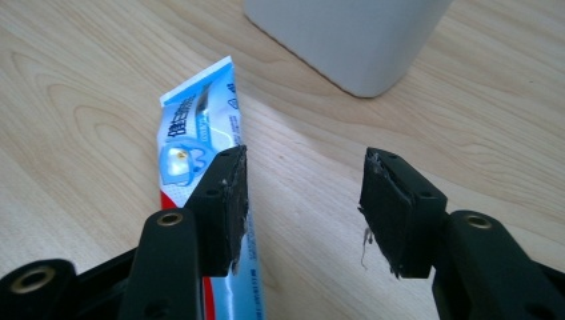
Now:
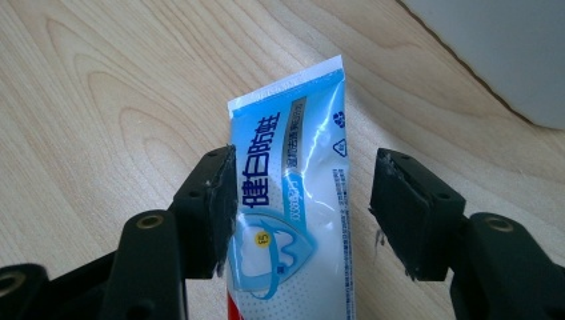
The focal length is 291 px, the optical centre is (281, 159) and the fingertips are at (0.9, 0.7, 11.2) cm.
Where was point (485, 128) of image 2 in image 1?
[330, 101]
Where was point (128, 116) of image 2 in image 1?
[82, 111]
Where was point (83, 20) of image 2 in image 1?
[44, 53]
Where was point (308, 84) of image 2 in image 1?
[212, 74]
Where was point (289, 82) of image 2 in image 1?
[200, 75]
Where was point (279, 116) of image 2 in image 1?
[194, 95]
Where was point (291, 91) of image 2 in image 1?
[201, 81]
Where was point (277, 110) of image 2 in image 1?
[193, 93]
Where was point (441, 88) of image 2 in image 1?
[302, 82]
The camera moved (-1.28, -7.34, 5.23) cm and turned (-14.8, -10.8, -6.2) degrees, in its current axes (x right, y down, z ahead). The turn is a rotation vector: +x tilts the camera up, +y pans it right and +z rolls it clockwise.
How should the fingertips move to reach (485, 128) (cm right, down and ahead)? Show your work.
In image 1: (330, 101)
Lens distortion: small
Corrected for the turn = (330, 101) rotated by (14.8, 10.8, 6.2) degrees = (408, 21)
Disparity in y = 21 - 128 = -107 px
Pixels from centre = 21 - 159 = -138 px
Depth = (focal length × move down - pixels from centre × move ahead) / disparity = (291 × (-7.34) - (-138) × 5.23) / (-107) = (-2135.94 - (-721.74)) / (-107) = -1414.2 / (-107) = 13.2 cm
Right of the camera = (x - centre x) × depth / focal length = (485 - 281) × 13.2 / 291 = 9.3 cm
Down from the camera = (y - centre y) × depth / focal length = (128 - 159) × 13.2 / 291 = -1.4 cm
From the fingertips = (right, down, depth) - fingertips = (9.3, -1.4, 13.2) - (0.9, 0.7, 11.2) = (8.4, -2.1, 2.0) cm
Between the fingers? no
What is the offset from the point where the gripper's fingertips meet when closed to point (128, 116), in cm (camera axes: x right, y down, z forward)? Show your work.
In image 1: (82, 111)
Lens distortion: small
Corrected for the turn = (82, 111) rotated by (14.8, 10.8, 6.2) degrees = (151, 19)
Disparity in y = 19 - 116 = -97 px
Pixels from centre = 19 - 159 = -140 px
Depth = (focal length × move down - pixels from centre × move ahead) / disparity = (291 × (-7.34) - (-140) × 5.23) / (-97) = (-2135.94 - (-732.2)) / (-97) = -1403.74 / (-97) = 14.5 cm
Right of the camera = (x - centre x) × depth / focal length = (128 - 281) × 14.5 / 291 = -7.6 cm
Down from the camera = (y - centre y) × depth / focal length = (116 - 159) × 14.5 / 291 = -2.1 cm
From the fingertips = (right, down, depth) - fingertips = (-7.6, -2.1, 14.5) - (0.9, 0.7, 11.2) = (-8.5, -2.8, 3.3) cm
Between the fingers? no
